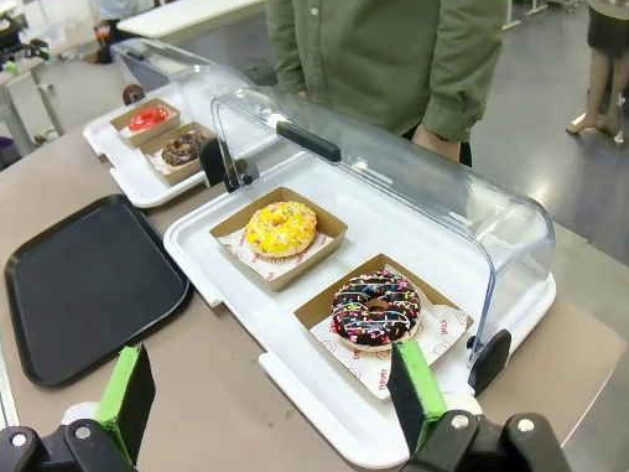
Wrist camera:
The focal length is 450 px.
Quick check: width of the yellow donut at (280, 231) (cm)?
9.0 centimeters

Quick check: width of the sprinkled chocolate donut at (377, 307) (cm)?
9.0 centimeters

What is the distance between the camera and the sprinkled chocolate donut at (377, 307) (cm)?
44.0 centimeters

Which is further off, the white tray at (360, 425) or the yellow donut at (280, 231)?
the yellow donut

